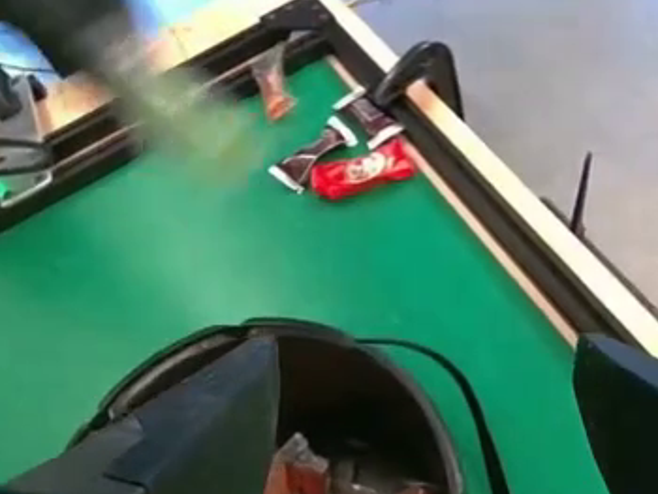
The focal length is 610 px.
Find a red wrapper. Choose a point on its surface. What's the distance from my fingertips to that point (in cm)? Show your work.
Where the fingertips would meet: pixel (437, 361), depth ≈ 10.9 cm
Red wrapper: pixel (341, 179), depth ≈ 47.6 cm
Ahead = object depth − fingertip depth = 47.6 − 10.9 = 36.7 cm
Right of the fingertips ≈ -3.9 cm
Down from the fingertips ≈ -7.9 cm
Straight-line distance = √(ahead² + right² + down²) = √(36.7² + (-3.9)² + (-7.9)²) = 37.7 cm
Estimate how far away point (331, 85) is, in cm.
56.1
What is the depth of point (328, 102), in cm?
55.0
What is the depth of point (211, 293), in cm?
46.1
